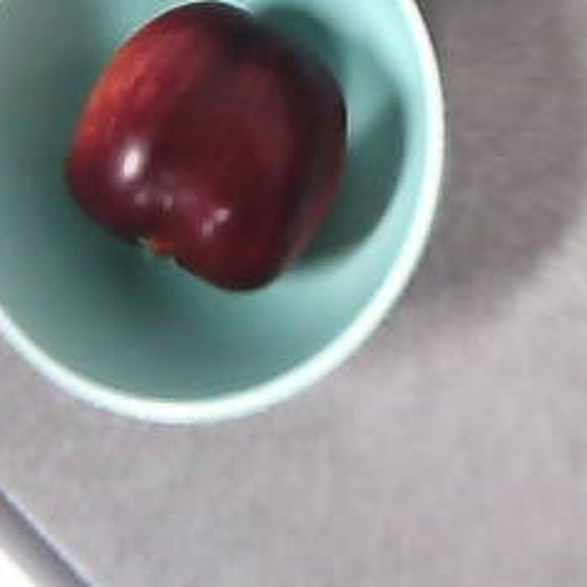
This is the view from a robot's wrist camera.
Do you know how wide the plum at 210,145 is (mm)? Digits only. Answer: 62
